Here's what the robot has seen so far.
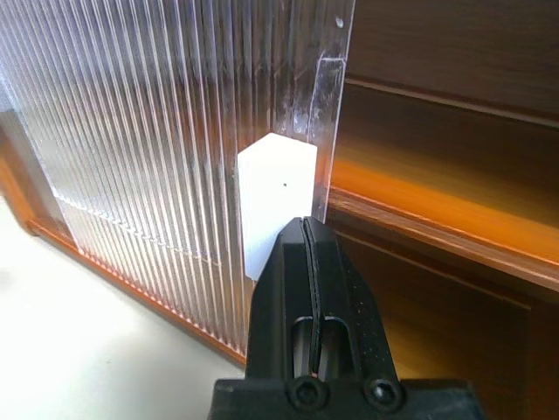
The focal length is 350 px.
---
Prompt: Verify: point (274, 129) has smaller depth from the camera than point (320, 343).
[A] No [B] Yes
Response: A

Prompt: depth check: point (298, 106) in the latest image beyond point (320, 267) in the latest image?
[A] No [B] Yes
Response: B

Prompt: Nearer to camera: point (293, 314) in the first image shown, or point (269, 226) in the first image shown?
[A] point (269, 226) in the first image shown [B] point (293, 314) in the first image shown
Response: B

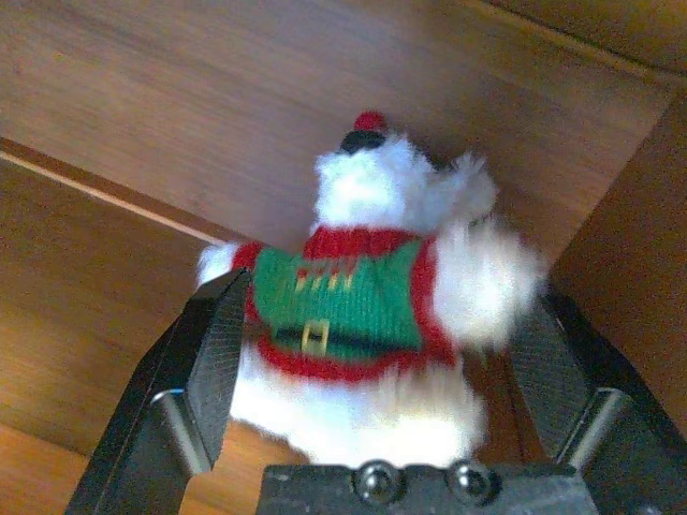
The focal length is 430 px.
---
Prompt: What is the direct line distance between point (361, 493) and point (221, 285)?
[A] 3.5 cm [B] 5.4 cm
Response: B

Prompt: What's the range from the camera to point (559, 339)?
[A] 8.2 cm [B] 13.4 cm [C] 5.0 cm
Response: A

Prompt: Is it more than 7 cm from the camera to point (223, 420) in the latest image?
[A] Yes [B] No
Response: A

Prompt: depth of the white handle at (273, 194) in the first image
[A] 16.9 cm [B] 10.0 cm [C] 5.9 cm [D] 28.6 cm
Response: B

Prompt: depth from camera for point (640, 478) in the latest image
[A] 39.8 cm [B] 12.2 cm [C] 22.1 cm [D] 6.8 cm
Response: D

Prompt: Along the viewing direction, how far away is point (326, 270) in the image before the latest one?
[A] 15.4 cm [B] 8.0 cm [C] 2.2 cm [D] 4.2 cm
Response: B

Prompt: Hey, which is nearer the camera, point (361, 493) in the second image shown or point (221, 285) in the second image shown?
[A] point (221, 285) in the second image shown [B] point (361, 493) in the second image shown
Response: B

